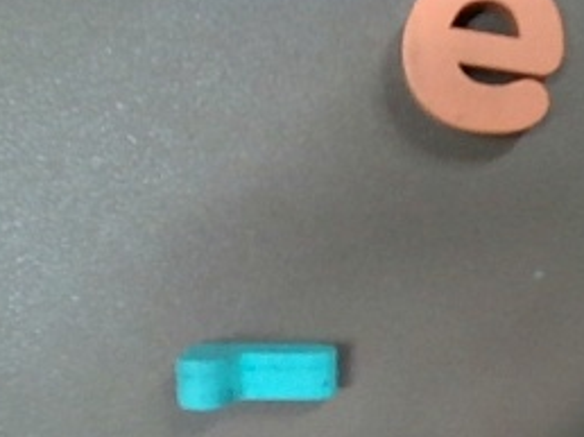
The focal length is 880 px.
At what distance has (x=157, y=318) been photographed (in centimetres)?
15.5

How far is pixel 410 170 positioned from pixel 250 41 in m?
0.034

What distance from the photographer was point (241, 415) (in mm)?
154

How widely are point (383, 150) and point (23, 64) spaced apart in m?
0.062

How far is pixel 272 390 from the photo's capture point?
14.4cm

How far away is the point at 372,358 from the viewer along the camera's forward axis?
0.496 ft

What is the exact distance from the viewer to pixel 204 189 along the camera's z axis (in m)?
0.153

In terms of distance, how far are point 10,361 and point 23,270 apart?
16 millimetres

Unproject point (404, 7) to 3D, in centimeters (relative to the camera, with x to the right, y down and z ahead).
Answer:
(1.9, -3.4, 14.9)

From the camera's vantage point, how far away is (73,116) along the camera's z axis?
155 mm

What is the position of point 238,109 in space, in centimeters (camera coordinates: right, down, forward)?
(-0.9, -1.8, 15.2)

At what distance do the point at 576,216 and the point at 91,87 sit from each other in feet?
0.277

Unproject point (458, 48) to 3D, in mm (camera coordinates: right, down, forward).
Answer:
(26, -26, 142)

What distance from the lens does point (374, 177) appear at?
0.150 m

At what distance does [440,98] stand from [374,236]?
0.025 meters

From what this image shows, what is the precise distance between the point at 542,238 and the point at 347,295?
0.035m

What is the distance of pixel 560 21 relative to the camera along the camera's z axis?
5.52 inches

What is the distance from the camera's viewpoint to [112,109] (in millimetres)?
154
